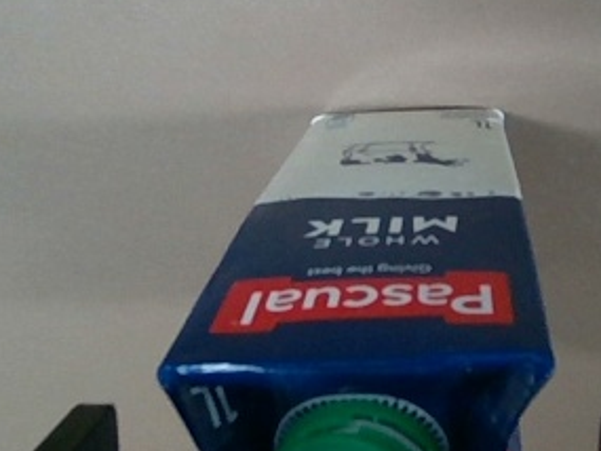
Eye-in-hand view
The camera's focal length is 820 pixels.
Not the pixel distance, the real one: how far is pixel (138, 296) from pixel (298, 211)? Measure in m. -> They're about 0.173 m apart.
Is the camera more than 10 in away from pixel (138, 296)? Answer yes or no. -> yes
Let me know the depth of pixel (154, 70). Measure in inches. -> That's 13.0 in.
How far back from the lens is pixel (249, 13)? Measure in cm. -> Somewhere near 31.5 cm.
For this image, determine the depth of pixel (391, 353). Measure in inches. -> Estimated at 5.6 in.
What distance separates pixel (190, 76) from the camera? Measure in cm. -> 32.9 cm.
